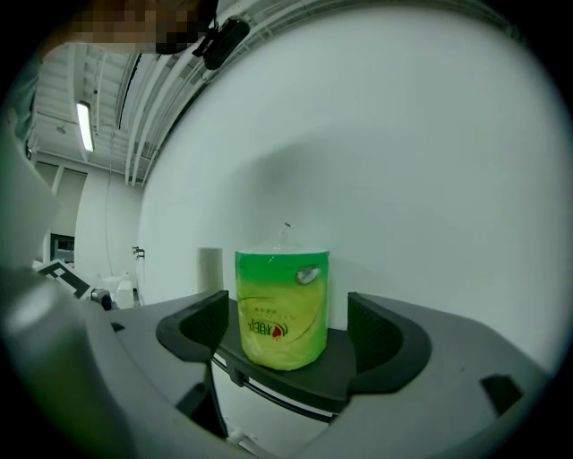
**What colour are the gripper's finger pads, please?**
The gripper's finger pads are black.

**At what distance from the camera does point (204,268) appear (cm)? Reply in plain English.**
It's about 16.6 centimetres away.

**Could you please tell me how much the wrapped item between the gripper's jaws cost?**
Sorry, I can't tell its price from the photo.

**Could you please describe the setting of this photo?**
It looks like an indoor space with pale walls, a white ceiling with exposed pipes or beams, and a bright ceiling light.

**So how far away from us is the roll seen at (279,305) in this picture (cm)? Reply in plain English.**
Its depth is about 8.8 centimetres.

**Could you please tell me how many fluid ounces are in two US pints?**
There are 32 US fluid ounces in two US pints.

